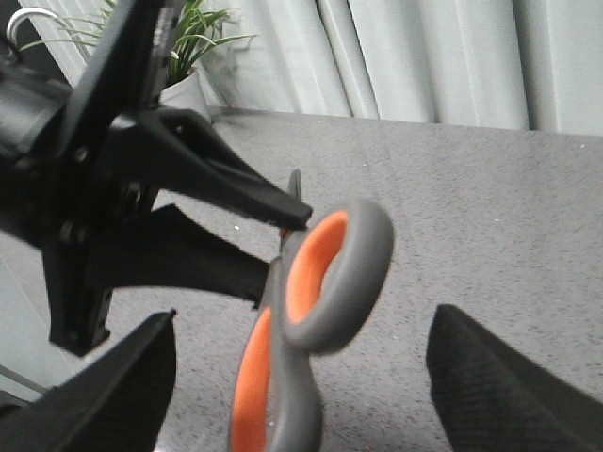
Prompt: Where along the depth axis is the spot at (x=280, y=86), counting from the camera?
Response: The depth is 99.7cm.

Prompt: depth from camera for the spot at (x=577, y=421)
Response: About 6.6cm from the camera.

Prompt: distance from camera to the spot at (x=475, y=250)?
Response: I'd say 48.2cm.

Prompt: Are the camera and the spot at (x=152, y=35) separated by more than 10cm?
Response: yes

